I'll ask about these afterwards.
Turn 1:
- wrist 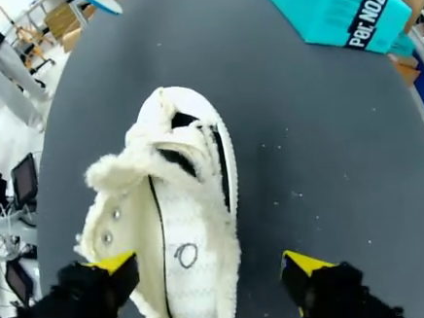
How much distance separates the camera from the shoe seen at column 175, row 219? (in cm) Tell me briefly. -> Approximately 18.9 cm.
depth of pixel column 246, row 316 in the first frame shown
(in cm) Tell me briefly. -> I'd say 16.2 cm.
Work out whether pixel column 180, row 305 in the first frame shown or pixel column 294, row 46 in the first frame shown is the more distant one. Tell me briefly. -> Pixel column 294, row 46 in the first frame shown is the farther one.
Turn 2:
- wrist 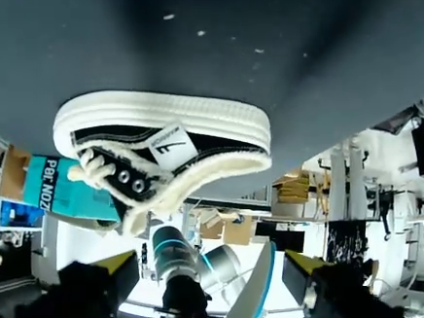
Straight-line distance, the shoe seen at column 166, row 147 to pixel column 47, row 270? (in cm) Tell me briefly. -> I get 444.6 cm.
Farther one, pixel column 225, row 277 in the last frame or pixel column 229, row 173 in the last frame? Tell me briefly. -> Pixel column 225, row 277 in the last frame is the farther one.
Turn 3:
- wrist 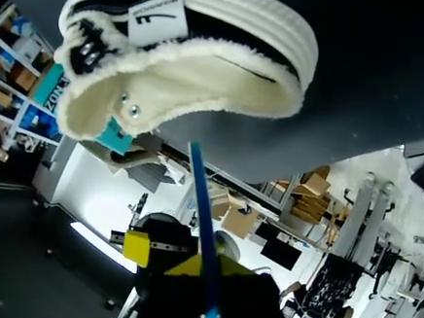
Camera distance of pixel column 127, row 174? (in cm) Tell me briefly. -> Somewhere near 338.6 cm.
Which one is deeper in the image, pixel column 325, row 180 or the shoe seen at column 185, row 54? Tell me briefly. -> Farther: pixel column 325, row 180
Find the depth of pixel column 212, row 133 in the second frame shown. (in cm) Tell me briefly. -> Around 17.7 cm.
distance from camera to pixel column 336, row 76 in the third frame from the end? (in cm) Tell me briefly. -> 25.6 cm or so.
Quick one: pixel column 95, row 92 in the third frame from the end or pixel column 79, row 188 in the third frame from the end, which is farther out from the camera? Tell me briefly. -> Looks like pixel column 95, row 92 in the third frame from the end.
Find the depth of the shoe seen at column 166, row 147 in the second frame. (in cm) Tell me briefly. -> Approximately 17.1 cm.
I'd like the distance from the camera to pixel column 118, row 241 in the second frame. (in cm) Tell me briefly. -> Maybe 312.7 cm.
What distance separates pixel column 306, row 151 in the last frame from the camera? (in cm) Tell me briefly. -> Approximately 25.4 cm.
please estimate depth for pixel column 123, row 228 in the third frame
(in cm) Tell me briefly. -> Its depth is about 327.9 cm.
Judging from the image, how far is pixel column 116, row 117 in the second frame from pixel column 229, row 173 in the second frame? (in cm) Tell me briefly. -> It comes to 13.6 cm.
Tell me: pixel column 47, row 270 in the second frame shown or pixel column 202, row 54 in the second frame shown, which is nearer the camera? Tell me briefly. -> Pretty sure it's pixel column 202, row 54 in the second frame shown.
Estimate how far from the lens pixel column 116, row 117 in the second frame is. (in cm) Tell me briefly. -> Looks like 17.3 cm.
